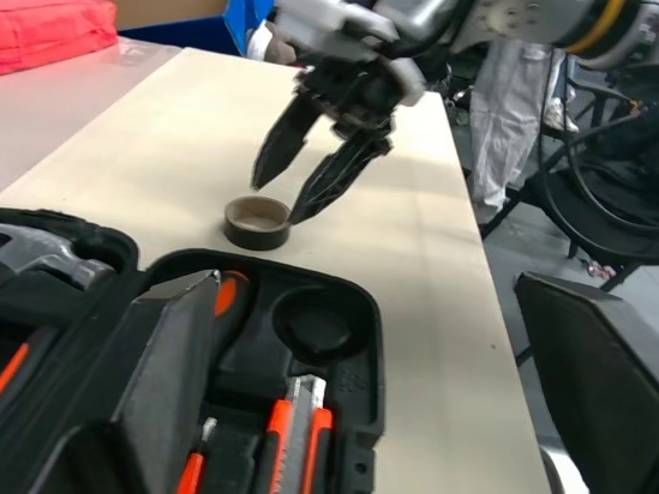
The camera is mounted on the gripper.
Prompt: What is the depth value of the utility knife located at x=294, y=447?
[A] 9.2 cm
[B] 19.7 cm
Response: [B] 19.7 cm

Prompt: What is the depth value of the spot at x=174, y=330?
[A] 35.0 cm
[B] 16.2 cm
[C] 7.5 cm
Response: [C] 7.5 cm

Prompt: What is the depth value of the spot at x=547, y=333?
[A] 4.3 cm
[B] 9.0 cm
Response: [B] 9.0 cm

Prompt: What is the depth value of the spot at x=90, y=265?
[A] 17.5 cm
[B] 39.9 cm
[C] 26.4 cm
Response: [C] 26.4 cm

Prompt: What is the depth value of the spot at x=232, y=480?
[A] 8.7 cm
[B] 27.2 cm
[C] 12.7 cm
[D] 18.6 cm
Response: [D] 18.6 cm

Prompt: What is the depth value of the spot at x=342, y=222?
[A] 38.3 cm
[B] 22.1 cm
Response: [A] 38.3 cm

